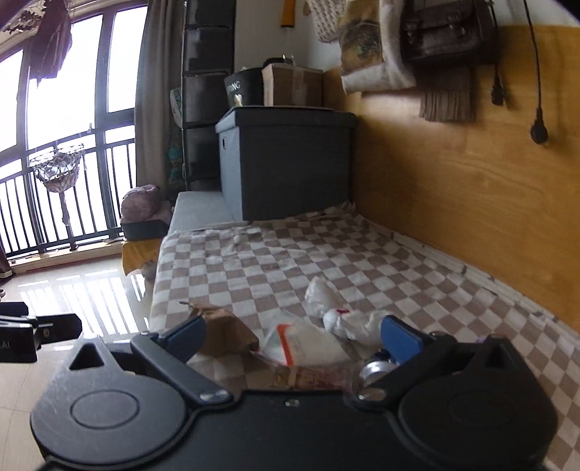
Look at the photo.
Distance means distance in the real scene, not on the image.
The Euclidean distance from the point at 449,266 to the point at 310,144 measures 510 millimeters.
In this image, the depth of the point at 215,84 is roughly 1197 millimeters.
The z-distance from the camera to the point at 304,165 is 774 millimeters.
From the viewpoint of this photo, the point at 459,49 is 306 millimeters away.
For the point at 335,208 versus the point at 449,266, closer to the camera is the point at 449,266.
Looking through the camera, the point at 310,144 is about 754 millimeters away.
